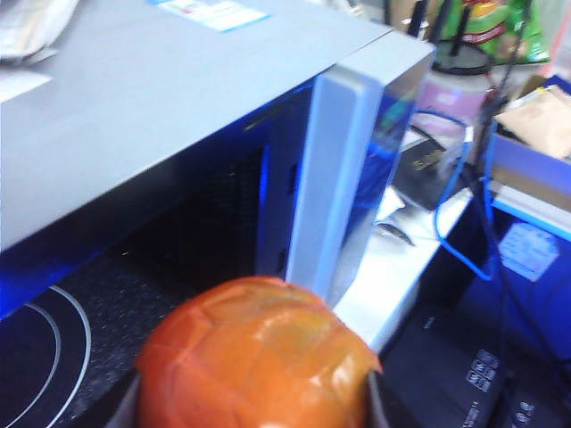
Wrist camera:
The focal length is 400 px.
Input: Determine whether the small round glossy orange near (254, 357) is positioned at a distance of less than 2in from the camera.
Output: No.
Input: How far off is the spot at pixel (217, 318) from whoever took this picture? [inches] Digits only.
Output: 4.1
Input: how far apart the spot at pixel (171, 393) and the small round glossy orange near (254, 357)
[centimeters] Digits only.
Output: 2.0
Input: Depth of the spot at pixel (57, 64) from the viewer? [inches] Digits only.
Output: 7.0
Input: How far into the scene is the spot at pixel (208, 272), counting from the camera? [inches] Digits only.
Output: 12.8
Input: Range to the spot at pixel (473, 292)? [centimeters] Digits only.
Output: 68.2
